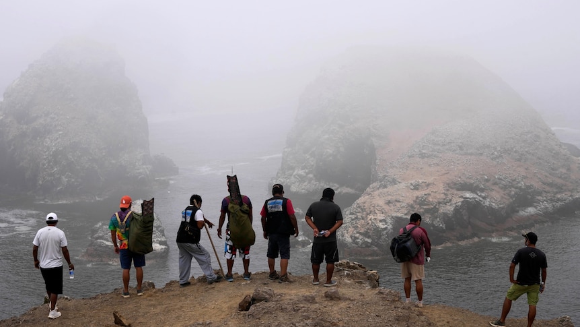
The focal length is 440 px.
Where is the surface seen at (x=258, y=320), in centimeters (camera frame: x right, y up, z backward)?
(-81, -395, -1098)

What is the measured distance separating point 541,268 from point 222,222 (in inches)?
389

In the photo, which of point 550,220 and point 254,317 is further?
point 550,220

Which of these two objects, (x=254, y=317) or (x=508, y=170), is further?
(x=508, y=170)

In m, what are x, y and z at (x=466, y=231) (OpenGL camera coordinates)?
(21.94, -8.44, -54.12)

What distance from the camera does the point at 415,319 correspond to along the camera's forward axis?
11.3 m

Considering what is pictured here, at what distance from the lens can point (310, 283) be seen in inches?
587

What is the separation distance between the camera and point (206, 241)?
5928 centimetres

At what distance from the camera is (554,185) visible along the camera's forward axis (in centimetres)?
6606

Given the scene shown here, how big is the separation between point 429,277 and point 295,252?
16526 mm

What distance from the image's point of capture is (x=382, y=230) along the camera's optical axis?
52438 millimetres

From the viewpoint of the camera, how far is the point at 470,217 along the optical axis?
2227 inches

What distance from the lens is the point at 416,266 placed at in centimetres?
1301

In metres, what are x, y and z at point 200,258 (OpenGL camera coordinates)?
(-3.02, -3.19, -14.66)

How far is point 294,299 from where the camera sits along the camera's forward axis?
473 inches

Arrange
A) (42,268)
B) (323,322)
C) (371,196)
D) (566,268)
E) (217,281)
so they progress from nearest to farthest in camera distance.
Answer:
(323,322) < (42,268) < (217,281) < (566,268) < (371,196)

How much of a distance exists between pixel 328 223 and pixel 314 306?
104 inches

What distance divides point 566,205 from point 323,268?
4017cm

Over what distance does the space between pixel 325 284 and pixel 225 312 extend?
12.5ft

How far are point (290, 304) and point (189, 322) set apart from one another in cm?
273

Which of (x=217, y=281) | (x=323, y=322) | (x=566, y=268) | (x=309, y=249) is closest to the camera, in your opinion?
(x=323, y=322)

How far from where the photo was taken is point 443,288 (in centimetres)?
3766

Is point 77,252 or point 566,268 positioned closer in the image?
point 566,268
